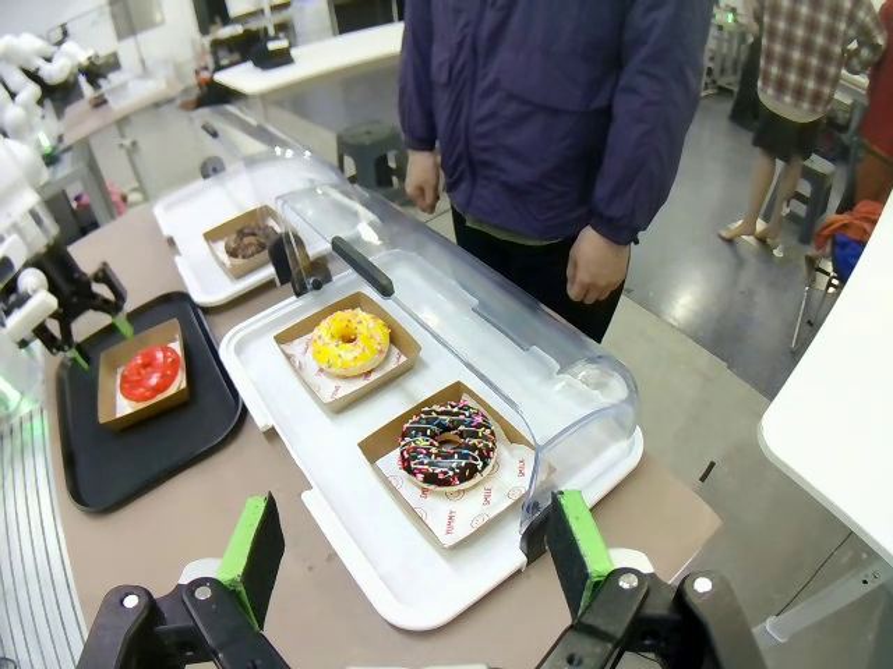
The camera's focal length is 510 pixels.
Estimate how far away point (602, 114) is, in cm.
56.1
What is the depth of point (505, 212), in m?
0.716
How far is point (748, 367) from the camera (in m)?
1.581
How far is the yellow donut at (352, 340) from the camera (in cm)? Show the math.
True size ≈ 9.3 cm
Opposite edges: (311, 342), (388, 342)
Size in the image = 388 - 311 = 77 px
Depth = focal length × true size / size in the image = 510 × 9.3 / 77 = 61.6 cm
